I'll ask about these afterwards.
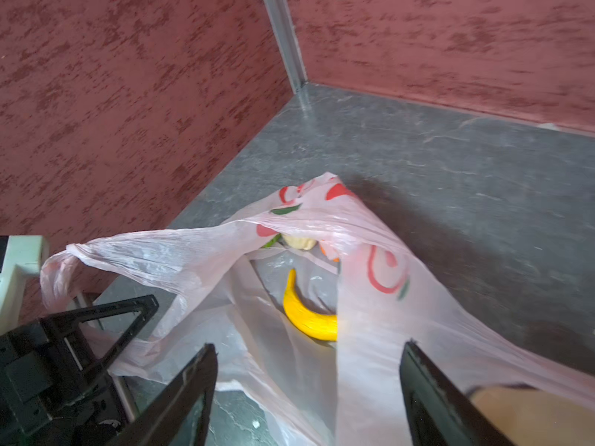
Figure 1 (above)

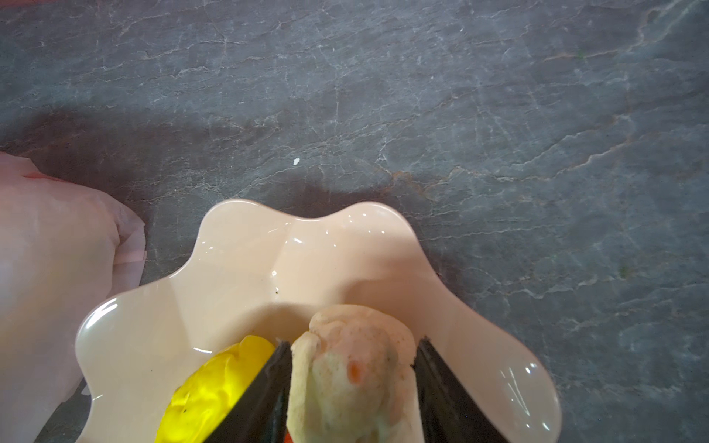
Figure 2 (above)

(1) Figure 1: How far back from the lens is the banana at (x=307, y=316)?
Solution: 0.341 m
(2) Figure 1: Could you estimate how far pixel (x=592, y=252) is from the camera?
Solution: 0.298 m
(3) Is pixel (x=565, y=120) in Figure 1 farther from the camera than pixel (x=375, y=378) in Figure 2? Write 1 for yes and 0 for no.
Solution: 1
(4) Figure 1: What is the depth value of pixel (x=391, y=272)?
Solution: 0.256 m
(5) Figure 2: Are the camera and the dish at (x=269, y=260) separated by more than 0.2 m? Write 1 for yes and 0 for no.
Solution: 0
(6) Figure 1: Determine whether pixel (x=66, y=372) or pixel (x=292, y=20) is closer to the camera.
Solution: Pixel (x=66, y=372)
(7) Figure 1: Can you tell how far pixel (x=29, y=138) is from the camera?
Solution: 0.402 m
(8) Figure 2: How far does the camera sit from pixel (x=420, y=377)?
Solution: 0.088 m
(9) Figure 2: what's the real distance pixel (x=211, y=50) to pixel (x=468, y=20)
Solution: 0.291 m
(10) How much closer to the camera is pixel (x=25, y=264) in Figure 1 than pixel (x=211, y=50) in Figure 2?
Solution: 0.083 m
